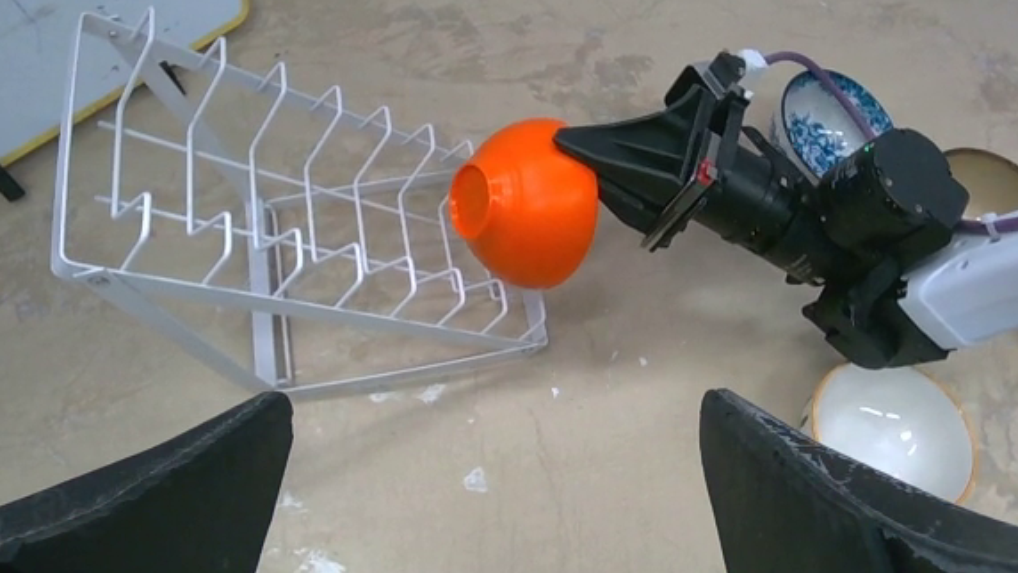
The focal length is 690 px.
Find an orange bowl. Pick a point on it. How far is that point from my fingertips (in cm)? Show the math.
Where the fingertips would meet: at (493, 407), depth ≈ 14.8 cm
Orange bowl: at (520, 196), depth ≈ 39.5 cm
Forward = object depth - fingertip depth = 39.5 - 14.8 = 24.7 cm
Right of the fingertips ≈ 0.2 cm
Down from the fingertips ≈ -7.8 cm
Distance = √(forward² + right² + down²) = √(24.7² + 0.2² + (-7.8)²) = 25.9 cm
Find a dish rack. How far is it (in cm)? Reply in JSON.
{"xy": [276, 209], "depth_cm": 54.9}
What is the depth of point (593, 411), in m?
0.50
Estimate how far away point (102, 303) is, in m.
0.50
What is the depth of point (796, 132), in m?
0.59
